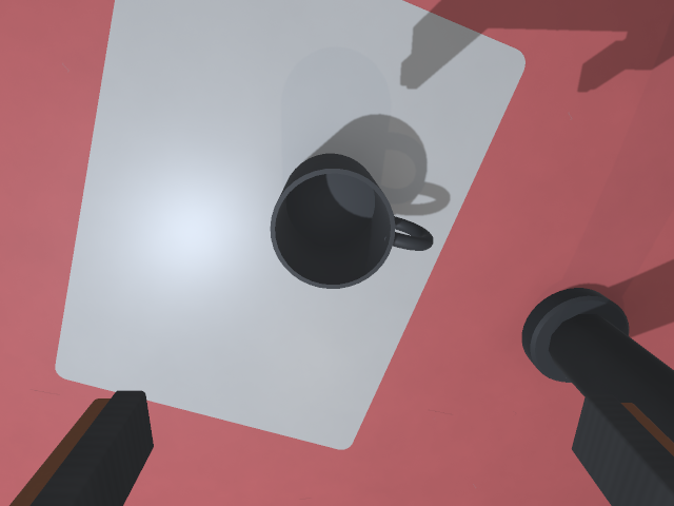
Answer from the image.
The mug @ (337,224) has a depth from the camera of 35 cm.
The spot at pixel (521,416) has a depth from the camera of 43 cm.
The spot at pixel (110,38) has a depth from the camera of 30 cm.
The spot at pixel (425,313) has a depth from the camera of 38 cm.
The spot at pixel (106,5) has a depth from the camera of 29 cm.
